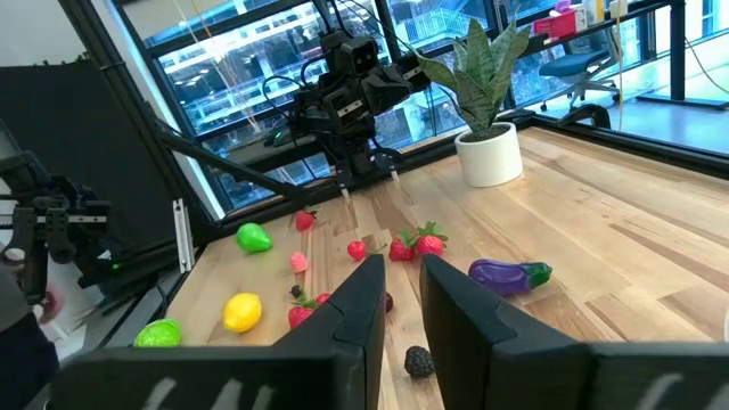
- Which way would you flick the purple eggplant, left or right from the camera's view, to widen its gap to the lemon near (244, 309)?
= right
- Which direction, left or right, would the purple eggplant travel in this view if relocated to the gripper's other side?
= left
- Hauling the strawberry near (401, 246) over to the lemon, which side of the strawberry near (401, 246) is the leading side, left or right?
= left
